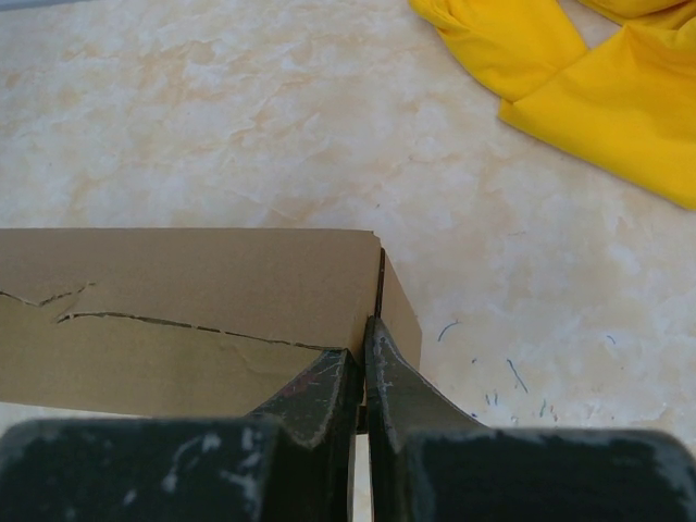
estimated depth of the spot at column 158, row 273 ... 7in.
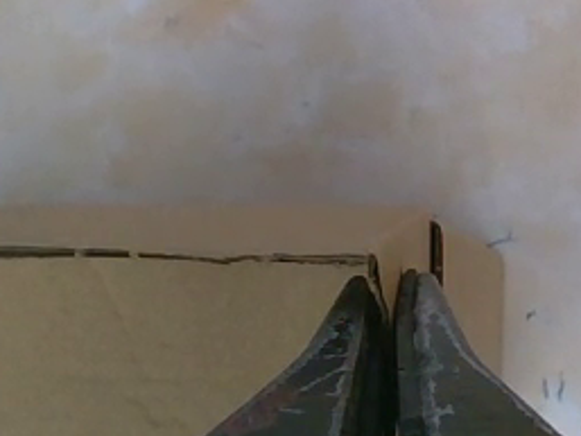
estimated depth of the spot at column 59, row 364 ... 7in.
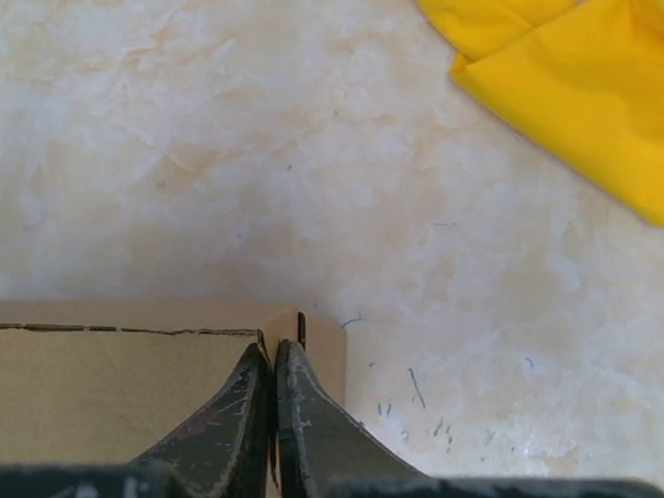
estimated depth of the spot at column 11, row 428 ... 7in.
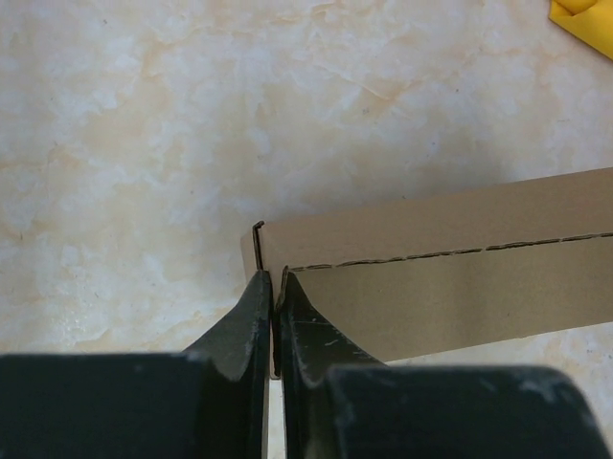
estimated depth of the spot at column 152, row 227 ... 13in.
